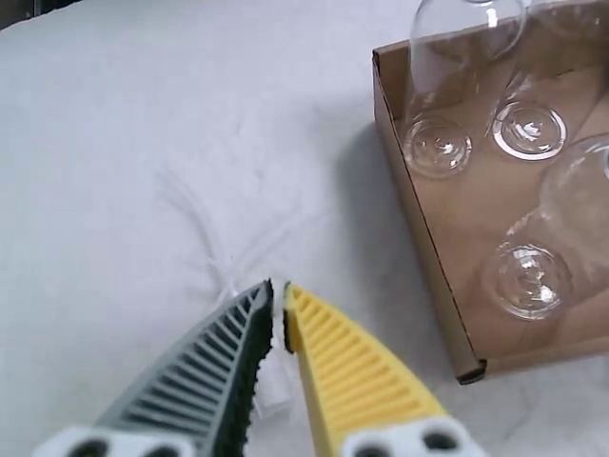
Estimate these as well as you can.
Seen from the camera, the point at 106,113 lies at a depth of 30 cm.
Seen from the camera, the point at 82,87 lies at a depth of 32 cm.
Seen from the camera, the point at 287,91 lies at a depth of 29 cm.
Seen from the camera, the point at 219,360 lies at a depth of 10 cm.
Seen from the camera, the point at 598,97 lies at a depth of 24 cm.
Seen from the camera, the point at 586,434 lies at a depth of 18 cm.
